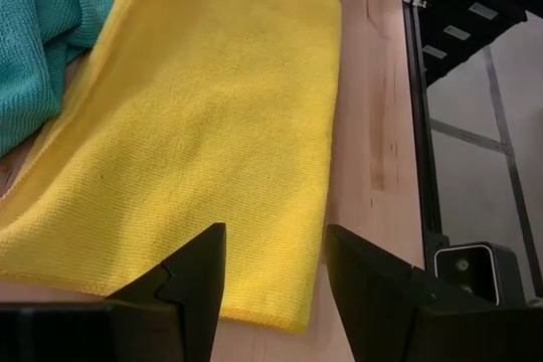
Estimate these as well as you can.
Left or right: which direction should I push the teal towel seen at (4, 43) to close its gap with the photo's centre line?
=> right
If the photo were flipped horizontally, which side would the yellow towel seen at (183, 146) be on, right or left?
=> right
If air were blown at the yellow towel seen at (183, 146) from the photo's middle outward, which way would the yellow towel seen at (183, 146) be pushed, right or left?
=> left
